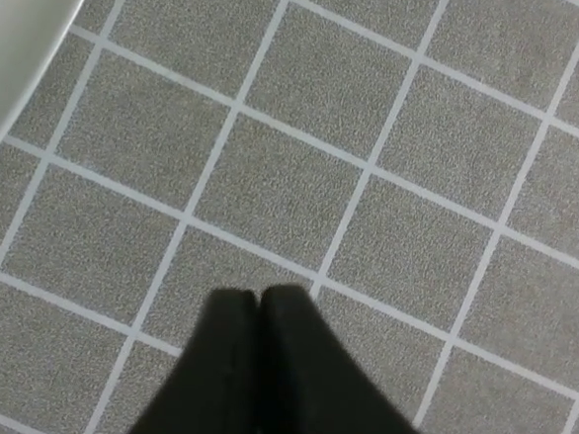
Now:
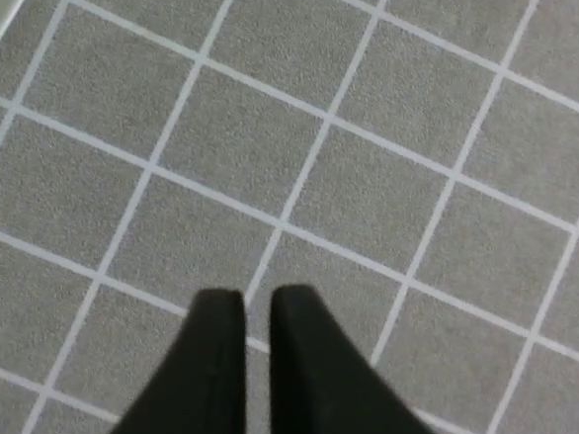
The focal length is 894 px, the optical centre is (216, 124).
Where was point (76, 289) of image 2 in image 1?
[110, 345]
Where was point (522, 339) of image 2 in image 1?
[570, 401]
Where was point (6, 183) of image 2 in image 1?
[39, 234]
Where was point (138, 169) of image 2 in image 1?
[173, 220]
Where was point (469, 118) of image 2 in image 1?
[514, 166]
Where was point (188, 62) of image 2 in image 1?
[224, 109]
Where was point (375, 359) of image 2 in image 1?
[418, 420]
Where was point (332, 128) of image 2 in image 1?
[372, 178]
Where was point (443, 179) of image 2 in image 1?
[487, 232]
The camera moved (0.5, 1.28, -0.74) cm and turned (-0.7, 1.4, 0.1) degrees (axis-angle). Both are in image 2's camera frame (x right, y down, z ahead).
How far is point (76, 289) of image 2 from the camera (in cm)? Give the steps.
Match in image 1: (110, 345)
Lens distortion: small
Without the rotation = (110, 345) rotated by (0.7, -1.4, -0.1) degrees = (89, 334)
Parallax in y = 334 - 289 = 45 px
Pixels from centre = 334 - 124 = 210 px
Depth = (focal length * move down - pixels from centre * move ahead) / parallax = (894 * 1.28 - 210 * (-0.74)) / 45 = (1144.32 - (-155.4)) / 45 = 1299.72 / 45 = 28.9 cm
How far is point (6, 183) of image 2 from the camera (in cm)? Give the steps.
Match in image 1: (39, 234)
Lens distortion: small
Without the rotation = (39, 234) rotated by (0.7, -1.4, -0.1) degrees = (17, 224)
Parallax in y = 224 - 183 = 41 px
Pixels from centre = 224 - 124 = 100 px
Depth = (focal length * move down - pixels from centre * move ahead) / parallax = (894 * 1.28 - 100 * (-0.74)) / 41 = (1144.32 - (-74)) / 41 = 1218.32 / 41 = 29.7 cm
